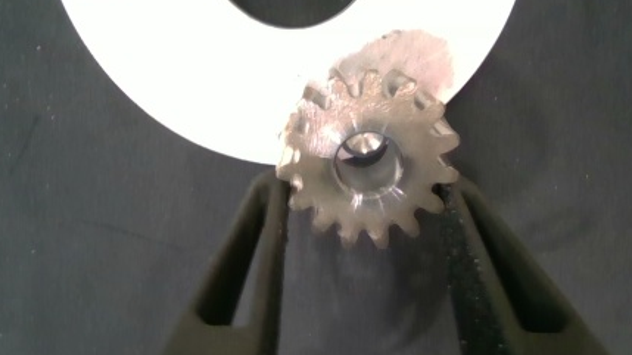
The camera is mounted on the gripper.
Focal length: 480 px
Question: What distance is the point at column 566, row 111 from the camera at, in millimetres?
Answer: 170 millimetres

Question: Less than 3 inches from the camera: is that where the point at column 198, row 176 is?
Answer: no

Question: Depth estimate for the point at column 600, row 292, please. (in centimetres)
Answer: 20.2 centimetres

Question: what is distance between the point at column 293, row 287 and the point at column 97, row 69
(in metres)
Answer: 0.108 metres

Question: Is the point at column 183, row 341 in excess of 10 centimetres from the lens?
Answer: no

